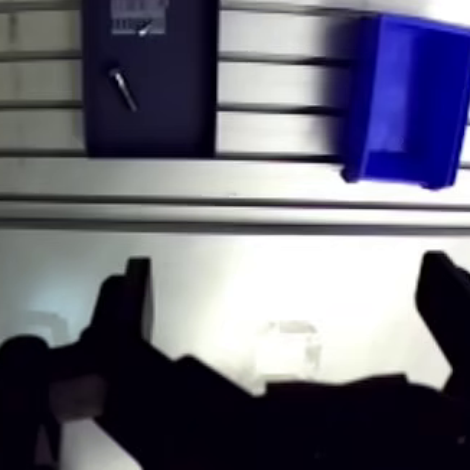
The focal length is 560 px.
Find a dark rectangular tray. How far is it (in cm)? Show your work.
Pixel: (150, 116)
Opposite edges: (82, 46), (216, 46)
Span in pixels = 216 - 82 = 134 px
Actual span ≈ 12.6 cm
Distance = focal length · actual span / span in pixels = 560 · 12.6 / 134 = 52.7 cm
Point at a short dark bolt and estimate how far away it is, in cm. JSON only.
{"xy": [120, 85], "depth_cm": 51.2}
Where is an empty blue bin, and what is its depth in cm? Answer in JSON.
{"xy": [410, 98], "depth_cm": 53.2}
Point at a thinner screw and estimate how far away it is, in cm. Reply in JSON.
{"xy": [153, 23], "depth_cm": 50.1}
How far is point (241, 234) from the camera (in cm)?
57.5
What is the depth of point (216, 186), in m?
0.57
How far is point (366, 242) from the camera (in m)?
0.58
